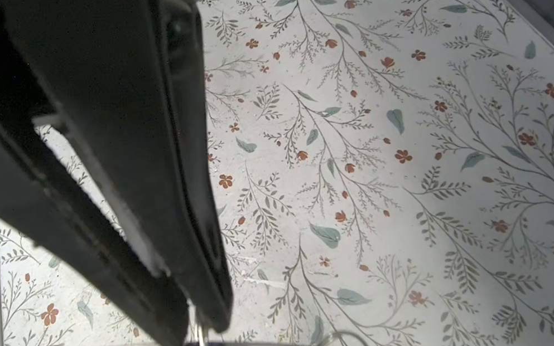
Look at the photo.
If you measured from the camera, would the point at 523,255 or the point at 413,29 be closer? Use a full sentence.

The point at 523,255 and the point at 413,29 differ in depth, and the closer of them is the point at 523,255.

How far back from the lens is the point at 263,230? Use a full sentence.

From the viewpoint of this photo, the point at 263,230 is 41.1 cm away.

The point at 33,273 is how far from the camera? Use a full sentence.

The point at 33,273 is at a depth of 37.5 cm.

Would you say the point at 285,222 is behind the point at 512,4, depth-wise, from the camera's view? (yes/no)

No.

What's the distance to the point at 294,203 from the camera position? Use a full sentence.

Relative to the camera, the point at 294,203 sits at a depth of 42.5 cm.

From the point at 413,29, how far is the point at 523,255? Use a full sentence.

From the point at 413,29 to the point at 523,255 it is 28.4 cm.

